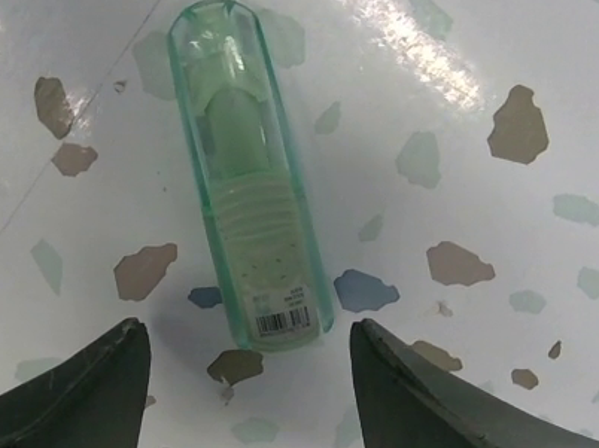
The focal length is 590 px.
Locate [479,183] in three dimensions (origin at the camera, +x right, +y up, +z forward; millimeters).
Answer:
(46, 10, 155)

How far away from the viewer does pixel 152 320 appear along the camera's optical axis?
0.16 m

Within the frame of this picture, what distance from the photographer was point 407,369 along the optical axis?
10.7 cm

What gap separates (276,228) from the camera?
0.14 m

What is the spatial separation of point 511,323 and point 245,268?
0.08 m

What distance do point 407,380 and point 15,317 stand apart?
10.7cm

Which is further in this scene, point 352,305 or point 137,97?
point 352,305

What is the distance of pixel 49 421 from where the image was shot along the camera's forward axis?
0.08m

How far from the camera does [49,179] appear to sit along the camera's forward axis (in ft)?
0.46

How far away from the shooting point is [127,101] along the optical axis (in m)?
0.14

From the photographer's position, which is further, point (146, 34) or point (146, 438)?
point (146, 438)

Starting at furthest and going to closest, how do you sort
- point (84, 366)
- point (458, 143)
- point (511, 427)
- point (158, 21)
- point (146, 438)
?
point (146, 438)
point (458, 143)
point (158, 21)
point (84, 366)
point (511, 427)

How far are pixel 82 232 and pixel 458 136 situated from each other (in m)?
0.10

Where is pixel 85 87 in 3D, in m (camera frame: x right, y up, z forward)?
(-0.049, 0.031, 0.132)

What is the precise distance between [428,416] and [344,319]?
7.9 cm

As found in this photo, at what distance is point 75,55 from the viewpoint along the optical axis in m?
0.13

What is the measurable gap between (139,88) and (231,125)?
0.02 meters

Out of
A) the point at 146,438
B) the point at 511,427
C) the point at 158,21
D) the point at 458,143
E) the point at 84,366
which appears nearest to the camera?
the point at 511,427

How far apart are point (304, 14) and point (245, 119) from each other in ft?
0.09

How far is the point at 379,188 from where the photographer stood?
15.2cm

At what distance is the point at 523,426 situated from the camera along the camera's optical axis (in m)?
0.08

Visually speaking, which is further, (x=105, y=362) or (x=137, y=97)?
(x=137, y=97)

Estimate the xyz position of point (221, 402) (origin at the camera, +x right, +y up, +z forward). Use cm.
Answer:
(-2.3, -5.3, 17.0)
